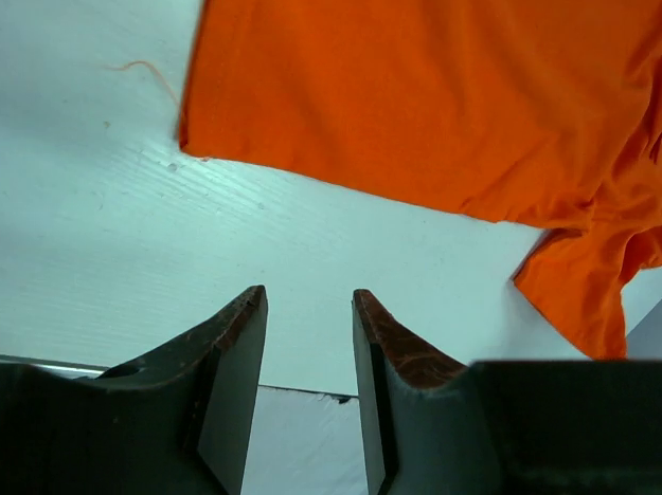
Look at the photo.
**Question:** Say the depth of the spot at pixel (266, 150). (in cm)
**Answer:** 22 cm

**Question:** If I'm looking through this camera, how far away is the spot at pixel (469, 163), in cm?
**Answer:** 30 cm

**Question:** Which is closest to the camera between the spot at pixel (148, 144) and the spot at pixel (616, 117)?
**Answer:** the spot at pixel (148, 144)

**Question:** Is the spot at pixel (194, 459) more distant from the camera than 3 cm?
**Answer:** yes

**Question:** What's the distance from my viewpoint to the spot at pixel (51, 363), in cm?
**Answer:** 23 cm

